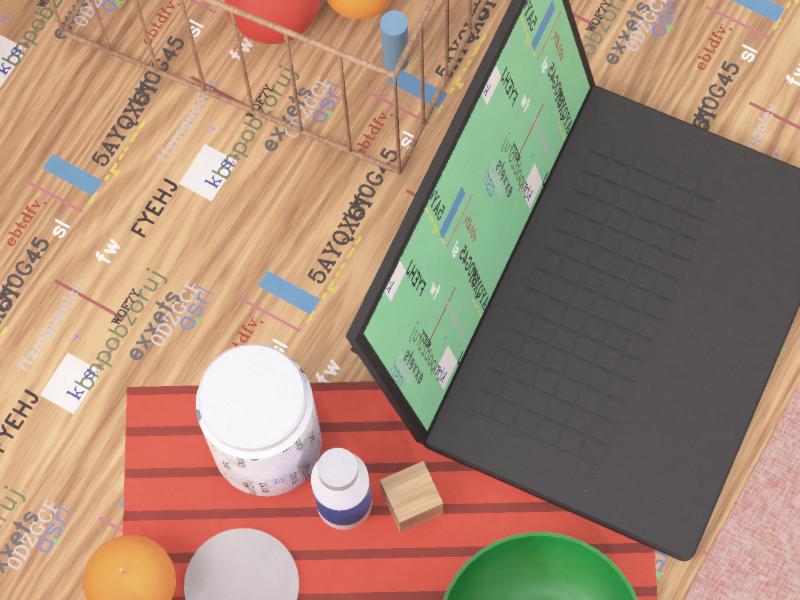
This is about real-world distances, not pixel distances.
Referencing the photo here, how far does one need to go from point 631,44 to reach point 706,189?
0.152 metres

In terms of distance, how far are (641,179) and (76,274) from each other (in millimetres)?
476

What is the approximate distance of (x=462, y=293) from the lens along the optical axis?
5.212ft

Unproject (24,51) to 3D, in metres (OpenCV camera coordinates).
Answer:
(-0.324, -0.215, 1.752)

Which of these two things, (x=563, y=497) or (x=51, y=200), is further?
(x=51, y=200)

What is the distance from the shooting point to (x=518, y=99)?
1.569 m

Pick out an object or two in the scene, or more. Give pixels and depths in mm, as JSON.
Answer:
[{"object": "jar", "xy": [259, 419], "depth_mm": 1490}, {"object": "cylinder", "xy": [393, 38], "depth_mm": 1678}]

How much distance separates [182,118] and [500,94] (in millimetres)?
326

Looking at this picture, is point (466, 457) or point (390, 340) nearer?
point (390, 340)

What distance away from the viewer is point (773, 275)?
1658 mm

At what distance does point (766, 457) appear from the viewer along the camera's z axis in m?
2.265

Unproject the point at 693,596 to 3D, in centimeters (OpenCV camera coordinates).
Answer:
(32.1, 32.4, 221.6)

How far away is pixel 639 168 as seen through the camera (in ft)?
5.543

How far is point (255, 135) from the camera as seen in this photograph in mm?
1722

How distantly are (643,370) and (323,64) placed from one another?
1.260ft

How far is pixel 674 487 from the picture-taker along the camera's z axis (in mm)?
1601

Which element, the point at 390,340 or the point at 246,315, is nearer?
the point at 390,340

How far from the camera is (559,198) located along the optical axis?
1.683 meters
